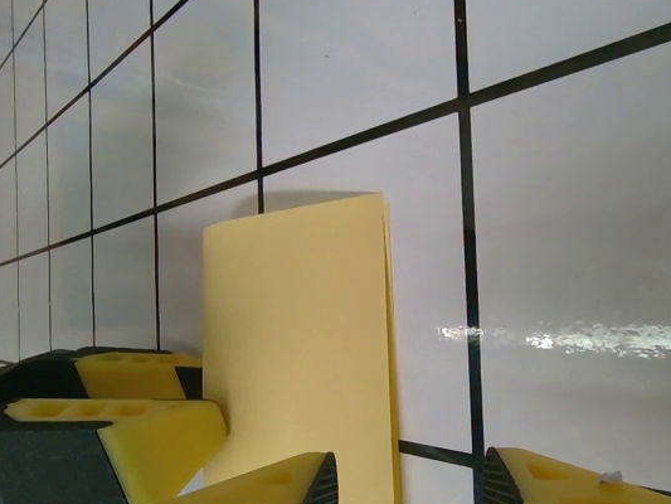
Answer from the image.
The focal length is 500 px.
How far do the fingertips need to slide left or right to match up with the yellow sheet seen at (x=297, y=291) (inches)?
left 1.6 inches

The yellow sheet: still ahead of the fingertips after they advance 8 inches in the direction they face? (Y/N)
N

